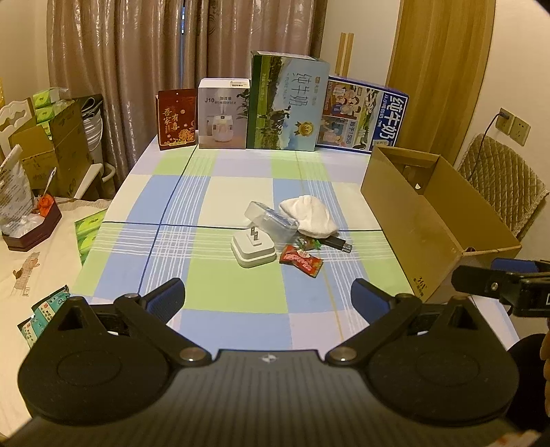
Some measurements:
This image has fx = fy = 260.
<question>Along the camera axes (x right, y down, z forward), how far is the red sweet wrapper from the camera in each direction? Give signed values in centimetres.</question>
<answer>(6.7, 7.5, 40.9)</answer>
